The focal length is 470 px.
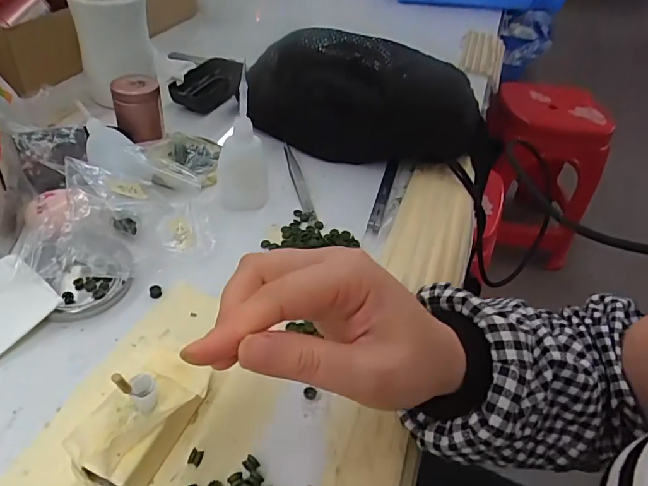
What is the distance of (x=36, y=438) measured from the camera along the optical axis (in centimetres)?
24.7

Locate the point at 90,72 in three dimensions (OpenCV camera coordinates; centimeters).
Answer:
(-26.5, -19.3, 50.9)

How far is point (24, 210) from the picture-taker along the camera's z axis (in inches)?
14.11

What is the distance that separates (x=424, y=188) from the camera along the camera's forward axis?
1.525 ft

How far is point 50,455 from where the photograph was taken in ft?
0.794

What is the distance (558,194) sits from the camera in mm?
1833

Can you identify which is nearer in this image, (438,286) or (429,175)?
(438,286)

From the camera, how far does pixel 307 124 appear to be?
480mm

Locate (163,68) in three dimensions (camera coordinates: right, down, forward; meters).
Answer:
(-0.211, -0.229, 0.597)

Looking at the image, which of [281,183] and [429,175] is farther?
[429,175]

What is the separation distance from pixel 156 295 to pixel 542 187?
68.44 inches

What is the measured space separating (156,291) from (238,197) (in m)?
0.120

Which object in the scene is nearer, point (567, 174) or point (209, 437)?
point (209, 437)

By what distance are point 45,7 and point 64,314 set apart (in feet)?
1.296

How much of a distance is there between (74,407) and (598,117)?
1.566 meters

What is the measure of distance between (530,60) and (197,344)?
269.6cm

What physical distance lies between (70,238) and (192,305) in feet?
0.330

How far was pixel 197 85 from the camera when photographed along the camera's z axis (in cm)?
56.4

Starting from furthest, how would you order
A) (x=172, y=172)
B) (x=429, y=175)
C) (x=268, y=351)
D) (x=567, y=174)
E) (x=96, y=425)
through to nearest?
(x=567, y=174) → (x=429, y=175) → (x=172, y=172) → (x=96, y=425) → (x=268, y=351)

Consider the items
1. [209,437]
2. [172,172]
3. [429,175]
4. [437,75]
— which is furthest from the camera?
[429,175]

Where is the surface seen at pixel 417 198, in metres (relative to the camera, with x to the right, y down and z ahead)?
(0.088, -0.042, 0.449)

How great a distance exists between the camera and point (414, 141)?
1.626ft

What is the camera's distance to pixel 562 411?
29.9 centimetres
